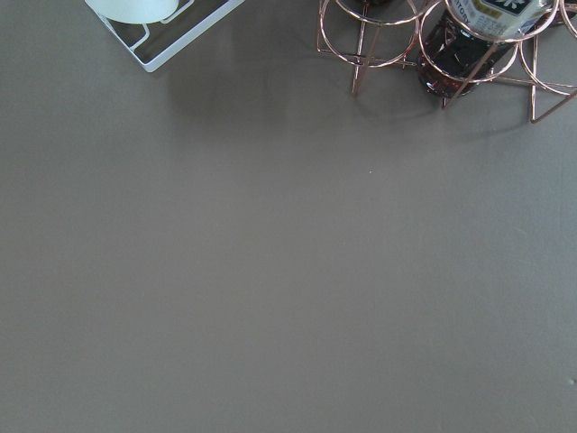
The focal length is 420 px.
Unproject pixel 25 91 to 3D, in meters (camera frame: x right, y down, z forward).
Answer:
(-0.267, -0.129, 0.424)

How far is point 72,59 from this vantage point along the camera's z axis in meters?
0.430

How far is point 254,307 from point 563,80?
38.0cm

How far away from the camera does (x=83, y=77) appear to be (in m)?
0.426

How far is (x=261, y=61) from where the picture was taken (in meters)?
0.427

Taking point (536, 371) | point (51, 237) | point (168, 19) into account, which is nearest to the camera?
point (536, 371)

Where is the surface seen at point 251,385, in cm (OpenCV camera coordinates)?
(-3.3, 14.7, 36.9)

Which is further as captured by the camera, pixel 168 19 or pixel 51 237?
pixel 168 19

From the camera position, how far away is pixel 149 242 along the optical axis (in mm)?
394

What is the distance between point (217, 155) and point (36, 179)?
177mm

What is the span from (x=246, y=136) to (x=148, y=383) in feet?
0.803

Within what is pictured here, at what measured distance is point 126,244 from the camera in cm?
39.4

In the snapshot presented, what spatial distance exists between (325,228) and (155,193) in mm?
166

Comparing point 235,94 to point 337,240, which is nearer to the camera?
point 337,240

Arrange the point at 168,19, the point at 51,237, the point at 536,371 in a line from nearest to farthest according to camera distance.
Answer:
the point at 536,371
the point at 51,237
the point at 168,19

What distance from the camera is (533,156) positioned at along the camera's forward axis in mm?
406

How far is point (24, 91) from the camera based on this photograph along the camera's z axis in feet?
1.391

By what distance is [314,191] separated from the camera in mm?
401

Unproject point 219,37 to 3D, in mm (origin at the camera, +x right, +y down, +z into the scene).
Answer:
(-72, -187, 433)

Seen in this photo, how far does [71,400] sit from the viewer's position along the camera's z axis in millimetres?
369

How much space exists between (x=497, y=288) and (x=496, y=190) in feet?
0.302

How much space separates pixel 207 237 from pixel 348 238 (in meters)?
0.132

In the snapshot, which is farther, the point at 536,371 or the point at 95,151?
the point at 95,151
